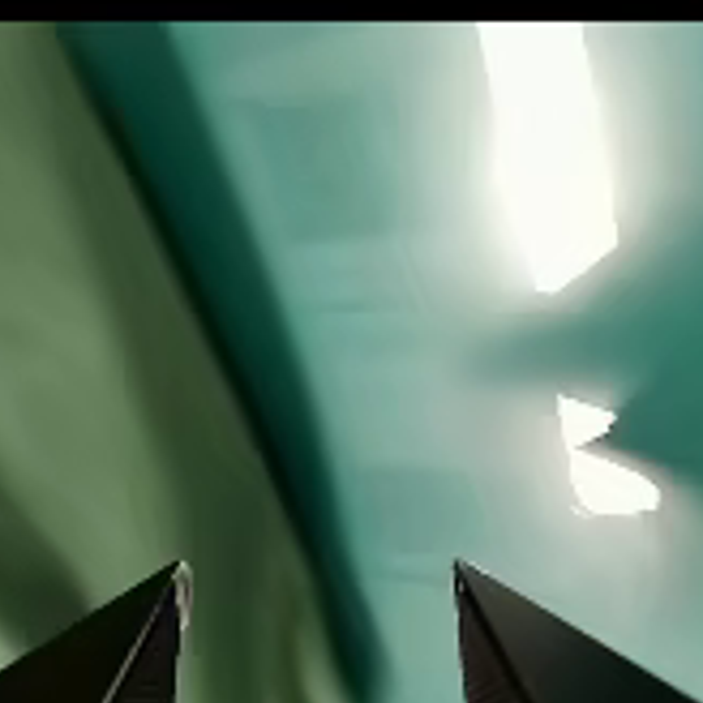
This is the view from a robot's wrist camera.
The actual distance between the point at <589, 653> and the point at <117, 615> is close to 65 mm.
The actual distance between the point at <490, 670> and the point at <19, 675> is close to 67 mm.
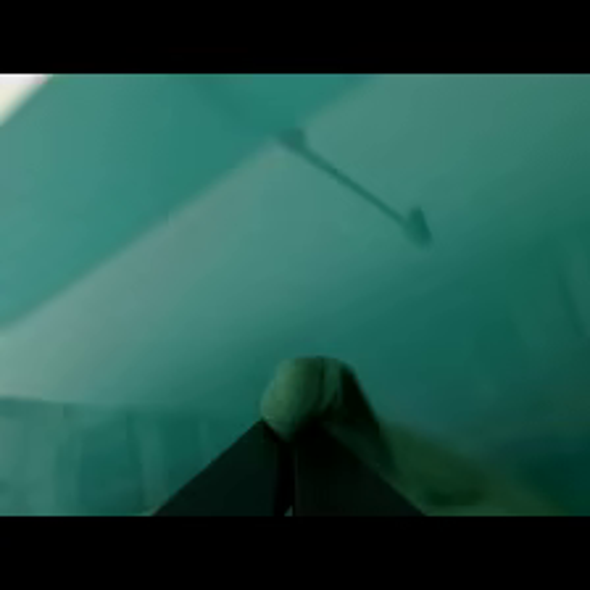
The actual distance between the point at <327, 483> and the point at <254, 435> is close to 30 mm.
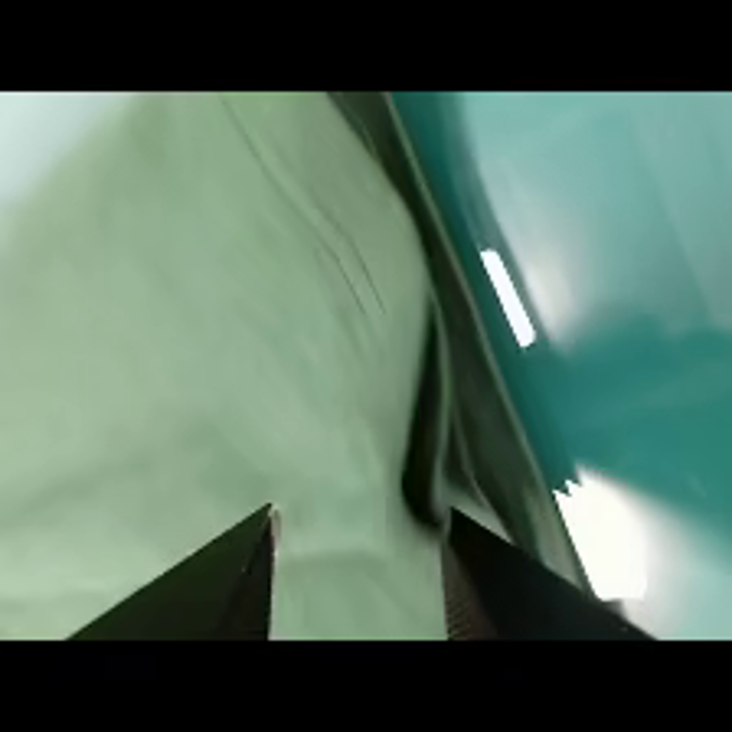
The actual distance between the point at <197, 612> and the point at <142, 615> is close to 8 mm.
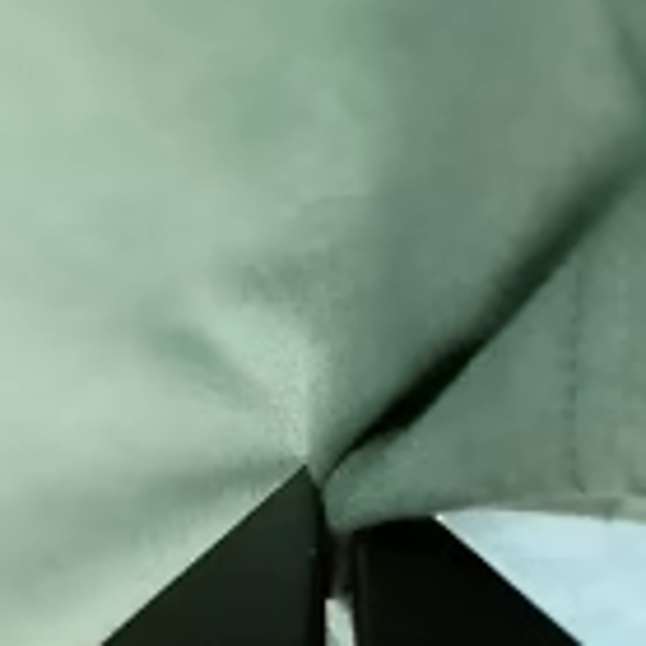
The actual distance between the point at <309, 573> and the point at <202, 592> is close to 15 mm.
